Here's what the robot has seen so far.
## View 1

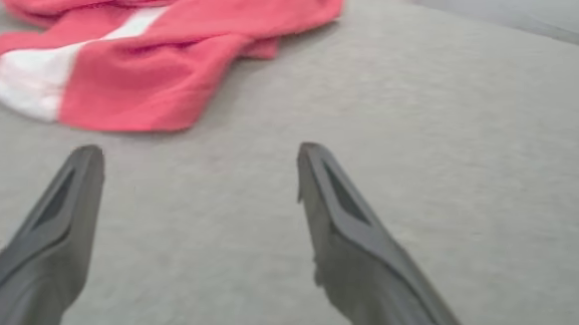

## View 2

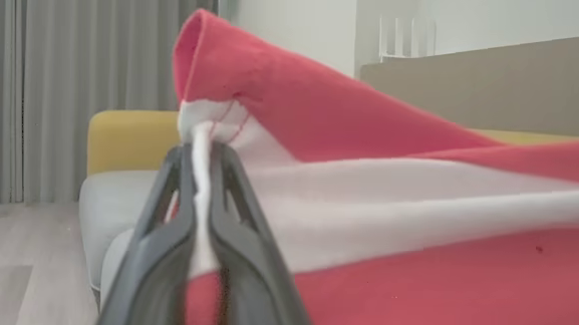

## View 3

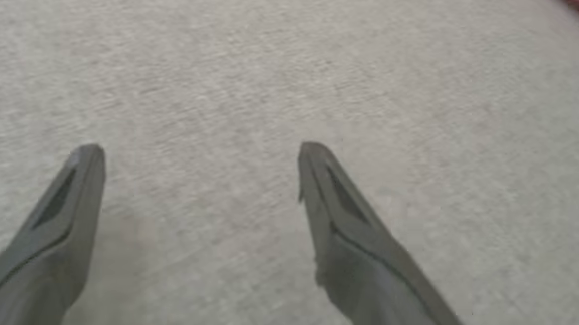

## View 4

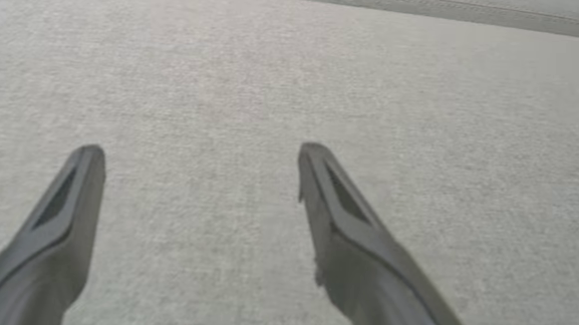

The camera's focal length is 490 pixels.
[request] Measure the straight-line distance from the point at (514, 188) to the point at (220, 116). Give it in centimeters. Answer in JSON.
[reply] {"result_cm": 12.8}
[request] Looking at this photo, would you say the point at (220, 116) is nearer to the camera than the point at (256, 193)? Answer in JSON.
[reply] {"result": false}
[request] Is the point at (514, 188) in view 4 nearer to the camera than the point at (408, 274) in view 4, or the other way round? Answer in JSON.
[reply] {"result": "point at (408, 274) in view 4"}
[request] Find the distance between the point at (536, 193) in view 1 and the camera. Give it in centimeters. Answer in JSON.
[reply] {"result_cm": 25.0}
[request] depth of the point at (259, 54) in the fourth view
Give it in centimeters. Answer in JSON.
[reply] {"result_cm": 27.6}
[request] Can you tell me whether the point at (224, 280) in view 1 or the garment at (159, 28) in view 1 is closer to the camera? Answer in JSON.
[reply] {"result": "point at (224, 280) in view 1"}
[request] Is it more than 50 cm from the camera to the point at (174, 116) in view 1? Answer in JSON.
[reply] {"result": false}
